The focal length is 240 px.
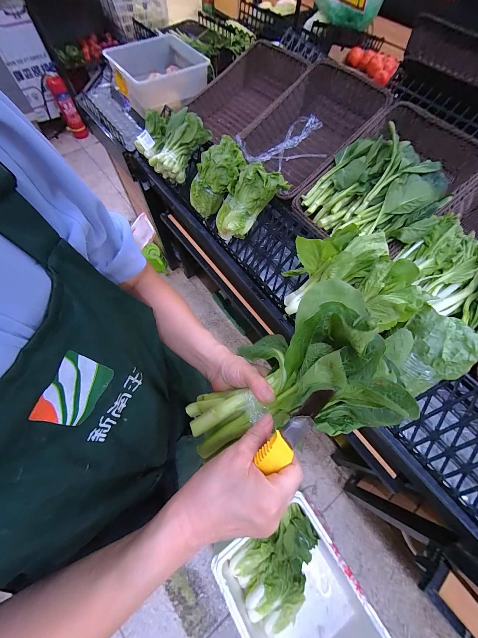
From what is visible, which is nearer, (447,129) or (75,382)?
(75,382)

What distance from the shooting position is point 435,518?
2.212ft

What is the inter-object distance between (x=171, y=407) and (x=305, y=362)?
0.799 feet

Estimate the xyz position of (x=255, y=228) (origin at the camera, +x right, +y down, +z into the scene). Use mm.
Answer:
(52, -282, 732)

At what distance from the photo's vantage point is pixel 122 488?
275 mm

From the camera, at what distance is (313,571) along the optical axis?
1.064 m

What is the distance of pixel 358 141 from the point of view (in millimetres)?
649

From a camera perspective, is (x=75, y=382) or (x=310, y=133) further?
(x=310, y=133)

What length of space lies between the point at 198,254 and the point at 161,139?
0.407 m

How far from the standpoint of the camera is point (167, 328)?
13.71 inches

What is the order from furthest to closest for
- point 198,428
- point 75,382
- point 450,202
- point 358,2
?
point 358,2 → point 450,202 → point 198,428 → point 75,382

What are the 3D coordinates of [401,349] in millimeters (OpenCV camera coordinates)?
(164, 31, 238)

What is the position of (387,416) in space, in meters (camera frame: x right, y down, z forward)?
(0.149, 0.098, 0.237)

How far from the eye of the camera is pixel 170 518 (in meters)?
0.186

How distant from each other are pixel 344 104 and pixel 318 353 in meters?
0.909

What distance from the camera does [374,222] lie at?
601 mm

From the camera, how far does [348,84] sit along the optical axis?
71.7 cm

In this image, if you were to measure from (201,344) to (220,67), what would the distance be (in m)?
1.341

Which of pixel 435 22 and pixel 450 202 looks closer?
pixel 450 202

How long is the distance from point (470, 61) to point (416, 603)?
1.998 meters

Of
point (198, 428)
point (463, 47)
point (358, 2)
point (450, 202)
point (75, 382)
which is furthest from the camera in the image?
point (358, 2)

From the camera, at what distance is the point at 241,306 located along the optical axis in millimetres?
899

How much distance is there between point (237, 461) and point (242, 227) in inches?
23.50
